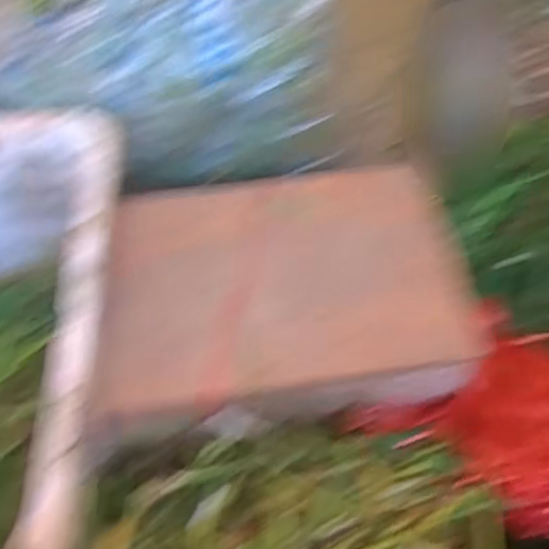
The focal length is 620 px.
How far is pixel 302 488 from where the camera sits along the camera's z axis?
2.209 ft

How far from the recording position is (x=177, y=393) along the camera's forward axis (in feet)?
2.464

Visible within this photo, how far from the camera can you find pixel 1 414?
0.807m

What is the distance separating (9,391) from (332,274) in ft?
1.491

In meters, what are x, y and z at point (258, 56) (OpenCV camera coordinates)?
(-0.023, -0.320, 0.926)

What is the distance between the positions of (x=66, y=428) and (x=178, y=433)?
0.170 metres

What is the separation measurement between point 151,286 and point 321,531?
13.79 inches

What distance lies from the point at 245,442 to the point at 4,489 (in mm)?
283

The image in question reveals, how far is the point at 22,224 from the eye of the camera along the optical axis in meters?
1.080

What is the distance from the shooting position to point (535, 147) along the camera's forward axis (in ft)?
3.134

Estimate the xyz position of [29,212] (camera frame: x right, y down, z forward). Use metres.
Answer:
(-0.416, -0.105, 1.073)

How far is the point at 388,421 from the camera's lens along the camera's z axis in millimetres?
799

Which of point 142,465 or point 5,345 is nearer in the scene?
point 142,465

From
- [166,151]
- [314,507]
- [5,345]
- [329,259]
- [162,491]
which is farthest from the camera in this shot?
[166,151]

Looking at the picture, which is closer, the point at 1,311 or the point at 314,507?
the point at 314,507

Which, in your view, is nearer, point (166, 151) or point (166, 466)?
point (166, 466)

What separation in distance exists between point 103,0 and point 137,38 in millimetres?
86

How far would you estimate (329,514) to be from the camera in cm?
63.8

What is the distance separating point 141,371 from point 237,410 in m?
0.125

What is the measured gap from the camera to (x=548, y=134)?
3.157 feet

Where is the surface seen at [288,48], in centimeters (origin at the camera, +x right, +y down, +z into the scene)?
(2.1, -33.7, 94.2)

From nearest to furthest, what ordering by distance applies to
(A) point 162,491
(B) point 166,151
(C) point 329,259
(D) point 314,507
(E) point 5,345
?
(D) point 314,507 < (A) point 162,491 < (C) point 329,259 < (E) point 5,345 < (B) point 166,151

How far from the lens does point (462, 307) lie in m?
0.742
